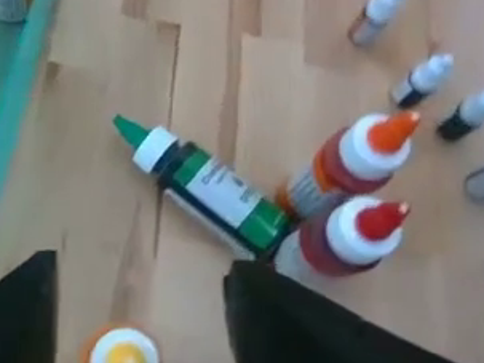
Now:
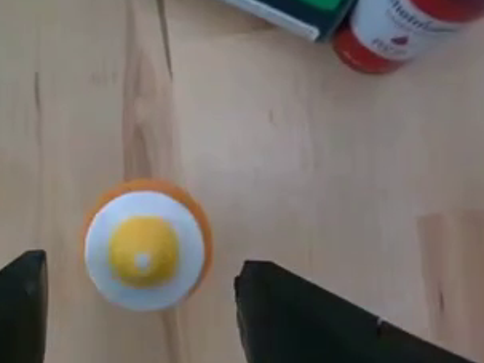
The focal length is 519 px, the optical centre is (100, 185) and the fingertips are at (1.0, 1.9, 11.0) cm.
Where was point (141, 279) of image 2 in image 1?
out of view
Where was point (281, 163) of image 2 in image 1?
[216, 339]
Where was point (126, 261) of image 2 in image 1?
out of view
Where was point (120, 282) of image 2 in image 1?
out of view
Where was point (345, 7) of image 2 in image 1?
[272, 247]
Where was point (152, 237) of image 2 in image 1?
[133, 354]
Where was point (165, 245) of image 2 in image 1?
[140, 358]
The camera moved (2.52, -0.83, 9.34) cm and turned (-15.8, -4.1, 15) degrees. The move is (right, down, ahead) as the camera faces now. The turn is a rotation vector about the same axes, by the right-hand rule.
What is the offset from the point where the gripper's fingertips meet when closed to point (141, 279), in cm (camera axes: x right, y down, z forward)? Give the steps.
Match in image 1: out of view, so can't triangulate
Depth by eye: about 10.9 cm
Right of the camera = (x - centre x) * depth / focal length = (141 - 100) * 10.9 / 519 = 0.9 cm
Down from the camera = (y - centre y) * depth / focal length = (279 - 185) * 10.9 / 519 = 2.0 cm
Offset = (right, down, depth) - fingertips = (0.9, 2.0, 10.9) - (1.0, 1.9, 11.0) = (-0.1, 0.1, -0.1) cm
Between the fingers? yes
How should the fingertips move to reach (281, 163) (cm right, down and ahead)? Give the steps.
Match in image 1: (216, 339)
Lens distortion: small
With the camera's turn undone = (216, 339) rotated by (15.8, 4.1, -15) degrees = (268, 156)
Disparity in x = 268 - 281 = -13 px
Pixels from centre = 268 - 100 = 168 px
Depth = (focal length * move right - pixels from centre * move ahead) / disparity = (519 * 2.52 - 168 * 9.34) / (-13) = (1307.88 - 1569.12) / (-13) = -261.24 / (-13) = 20.1 cm
Right of the camera = (x - centre x) * depth / focal length = (281 - 100) * 20.1 / 519 = 7.0 cm
Down from the camera = (y - centre y) * depth / focal length = (163 - 185) * 20.1 / 519 = -0.9 cm
Offset = (right, down, depth) - fingertips = (7.0, -0.9, 20.1) - (1.0, 1.9, 11.0) = (6.0, -2.8, 9.1) cm
Between the fingers? no
